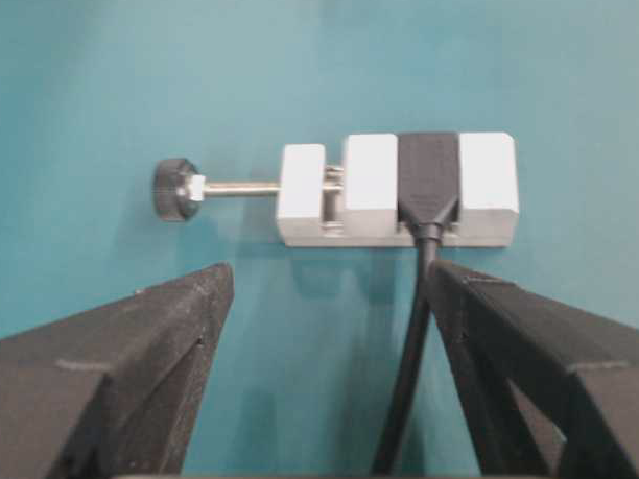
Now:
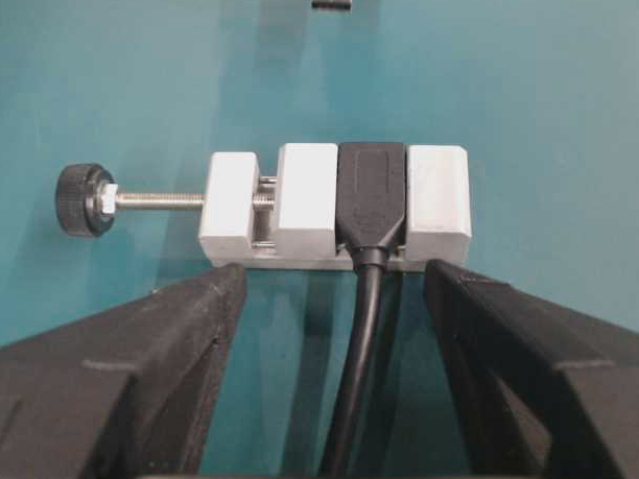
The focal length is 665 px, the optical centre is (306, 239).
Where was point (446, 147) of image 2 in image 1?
[494, 134]
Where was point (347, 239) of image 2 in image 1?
[407, 217]
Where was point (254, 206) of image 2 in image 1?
[324, 191]
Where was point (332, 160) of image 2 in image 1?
[392, 148]
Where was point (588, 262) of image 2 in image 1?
[628, 235]
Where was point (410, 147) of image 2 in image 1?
[461, 135]
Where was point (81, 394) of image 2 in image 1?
on the gripper
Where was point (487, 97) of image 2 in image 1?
[532, 87]
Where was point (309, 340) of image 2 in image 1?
[374, 308]
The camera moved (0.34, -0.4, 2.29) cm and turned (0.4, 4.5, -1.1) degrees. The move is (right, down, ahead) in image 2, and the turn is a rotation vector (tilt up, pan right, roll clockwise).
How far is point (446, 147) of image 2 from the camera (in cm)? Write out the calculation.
Match in image 1: (494, 134)
Lens distortion: small
Corrected for the turn = (494, 134) rotated by (-0.4, -4.5, 1.1) degrees = (440, 144)
Disparity in x = 440 − 446 = -6 px, too small to triangulate
Estimated depth ≈ 16.5 cm
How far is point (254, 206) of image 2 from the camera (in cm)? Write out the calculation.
Match in image 1: (324, 191)
Lens distortion: small
Corrected for the turn = (324, 191) rotated by (-0.4, -4.5, 1.1) degrees = (273, 195)
Disparity in x = 273 − 254 = 19 px
Pixels from centre = 273 − 306 = -33 px
Depth = (focal length × move right − pixels from centre × move ahead) ÷ disparity = (665 × 0.34 − (-33) × 2.29) ÷ 19 = (226.1 − (-75.57)) ÷ 19 = 301.67 ÷ 19 = 15.9 cm
